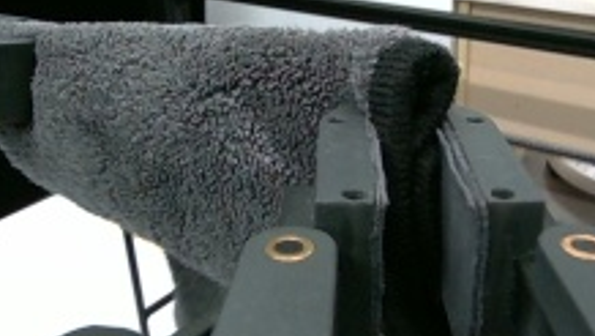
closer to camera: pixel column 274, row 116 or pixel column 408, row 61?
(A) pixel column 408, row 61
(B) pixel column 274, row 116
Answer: (A)
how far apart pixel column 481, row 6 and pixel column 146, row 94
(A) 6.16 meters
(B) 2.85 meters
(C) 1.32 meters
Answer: (C)
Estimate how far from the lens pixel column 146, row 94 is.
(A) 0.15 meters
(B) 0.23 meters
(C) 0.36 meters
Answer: (A)
